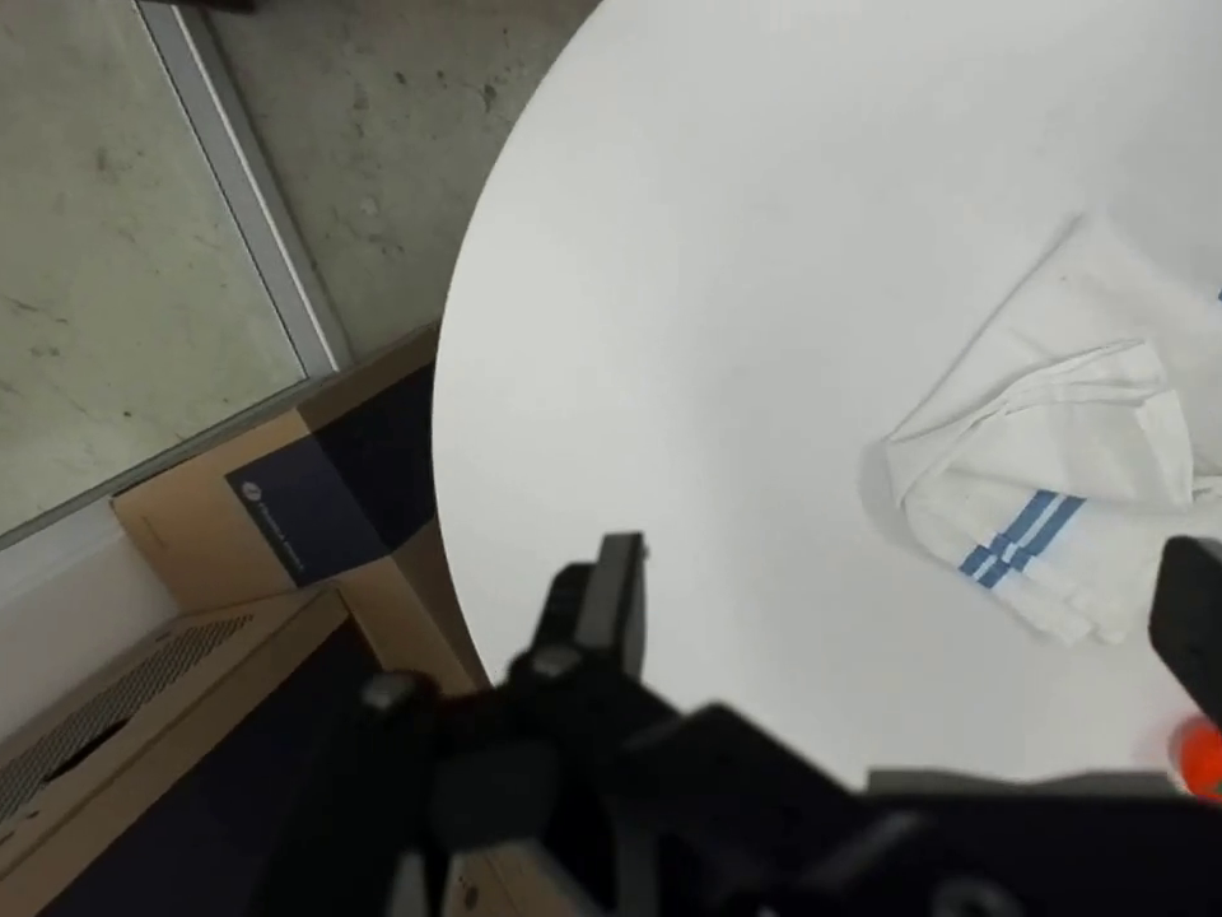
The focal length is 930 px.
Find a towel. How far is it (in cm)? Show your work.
Pixel: (1118, 418)
Opposite edges: (979, 335), (1210, 534)
Size in the image = √((1210 - 979)² + (534 - 335)²) = 305 px
Physical size ≈ 17.0 cm
Distance = focal length × physical size / size in the image = 930 × 17.0 / 305 = 51.8 cm
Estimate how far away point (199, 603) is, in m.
1.159
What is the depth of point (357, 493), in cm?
101.7
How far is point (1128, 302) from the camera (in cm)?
47.7
